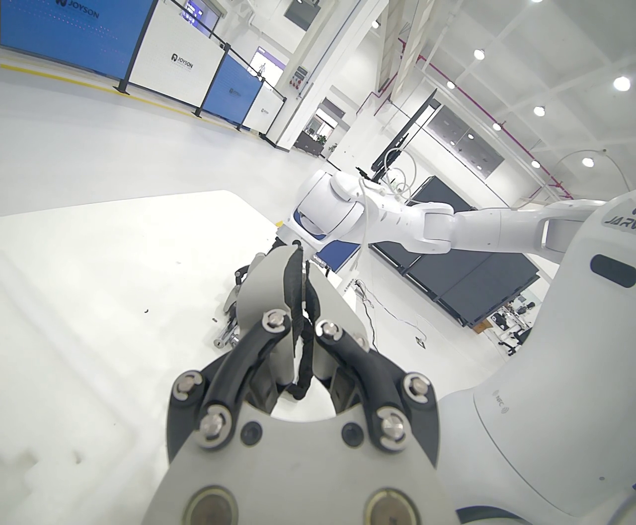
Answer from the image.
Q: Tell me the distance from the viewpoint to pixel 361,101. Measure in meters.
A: around 6.33 m
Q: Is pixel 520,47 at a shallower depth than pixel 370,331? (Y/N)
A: N
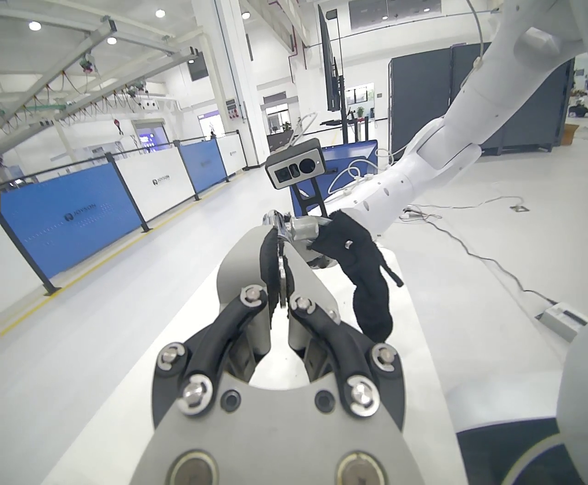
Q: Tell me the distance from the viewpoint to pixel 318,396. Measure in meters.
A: around 0.06 m
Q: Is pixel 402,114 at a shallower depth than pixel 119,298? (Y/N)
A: N
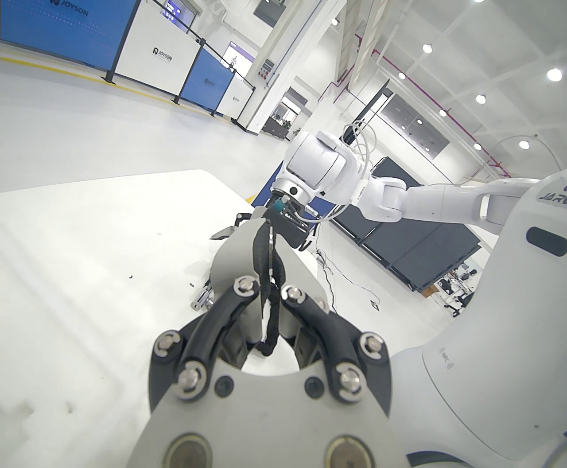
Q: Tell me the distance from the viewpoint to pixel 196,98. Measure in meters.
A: around 4.11 m
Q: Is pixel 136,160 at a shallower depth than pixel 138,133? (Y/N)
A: Y
